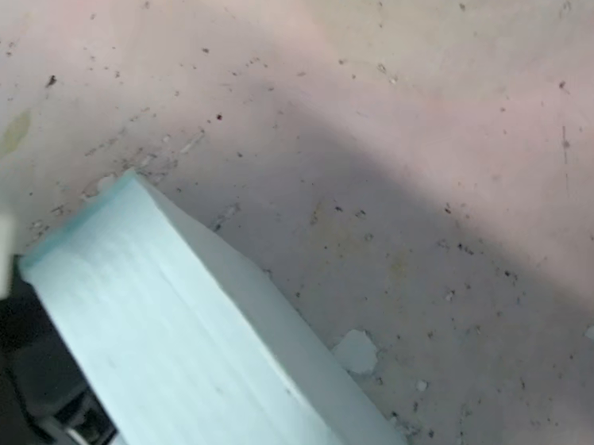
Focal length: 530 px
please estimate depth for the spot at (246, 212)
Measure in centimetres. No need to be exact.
Approximately 27 centimeters.
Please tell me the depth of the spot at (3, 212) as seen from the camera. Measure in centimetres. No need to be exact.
Approximately 13 centimeters.
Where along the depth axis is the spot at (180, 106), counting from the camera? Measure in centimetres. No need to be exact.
Approximately 30 centimeters.
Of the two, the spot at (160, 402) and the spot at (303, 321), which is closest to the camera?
The spot at (160, 402).
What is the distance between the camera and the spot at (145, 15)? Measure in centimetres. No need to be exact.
Approximately 33 centimeters.
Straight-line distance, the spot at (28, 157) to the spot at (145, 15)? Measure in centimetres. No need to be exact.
Approximately 10 centimeters.
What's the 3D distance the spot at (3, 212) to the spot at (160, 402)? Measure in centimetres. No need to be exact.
Approximately 6 centimeters.
